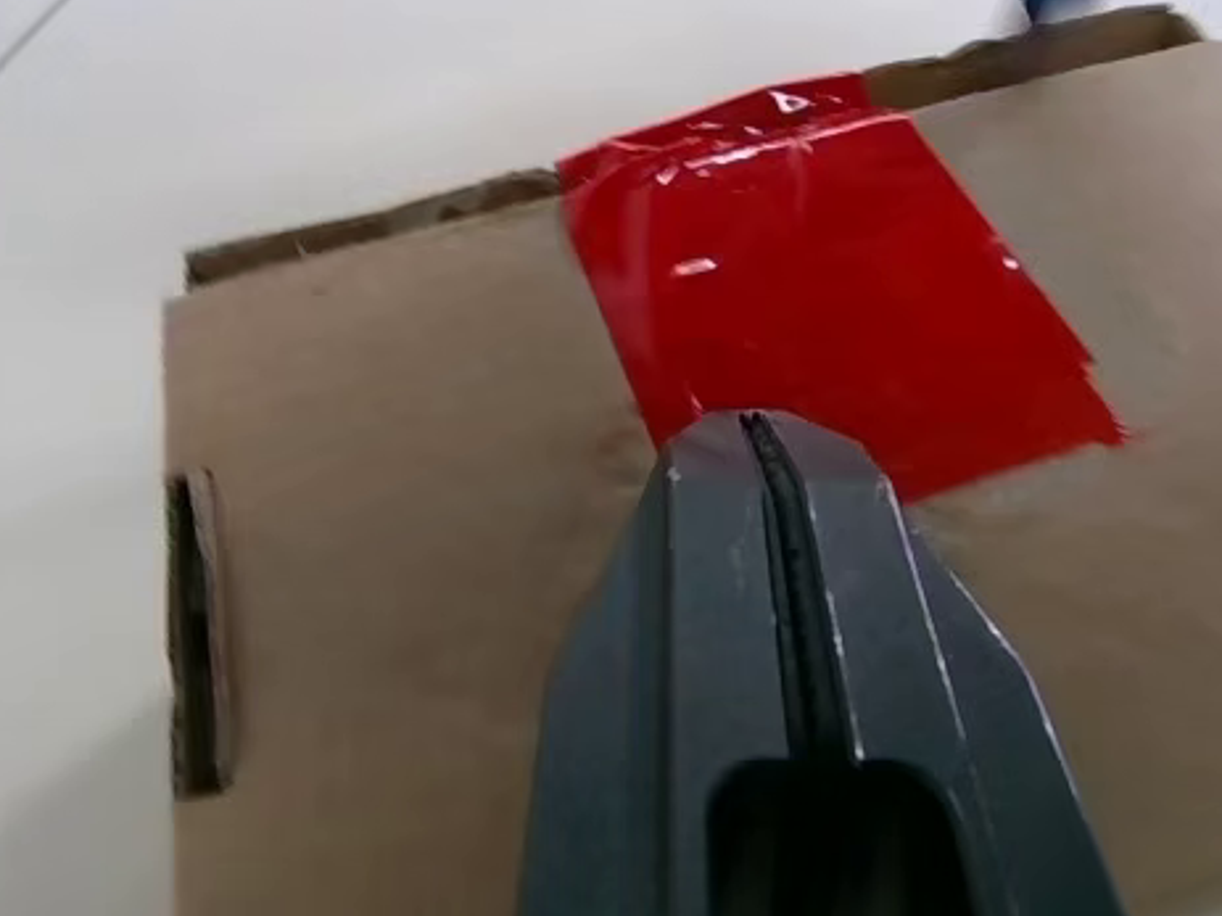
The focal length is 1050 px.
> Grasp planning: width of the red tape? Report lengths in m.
Roughly 0.047 m.
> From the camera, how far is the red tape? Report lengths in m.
Roughly 0.122 m.
